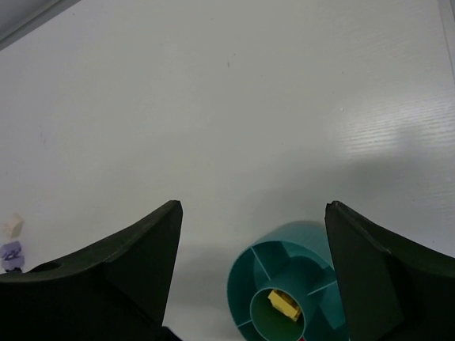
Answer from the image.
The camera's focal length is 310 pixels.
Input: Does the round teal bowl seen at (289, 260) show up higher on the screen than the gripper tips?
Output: No.
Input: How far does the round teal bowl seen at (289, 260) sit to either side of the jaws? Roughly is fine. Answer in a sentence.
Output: The left/right gap between the gripper fingers and the round teal bowl measures 42 mm to the right.
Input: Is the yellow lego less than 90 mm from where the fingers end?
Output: no
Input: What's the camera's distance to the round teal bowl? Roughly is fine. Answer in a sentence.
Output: In camera coordinates, the round teal bowl has a depth of 399 mm.
